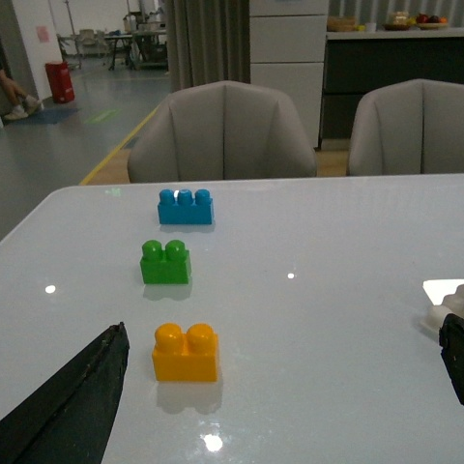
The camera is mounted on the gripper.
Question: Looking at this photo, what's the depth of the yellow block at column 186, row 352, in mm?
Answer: It's about 388 mm away.

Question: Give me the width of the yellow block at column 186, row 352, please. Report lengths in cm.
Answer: Something like 6.6 cm.

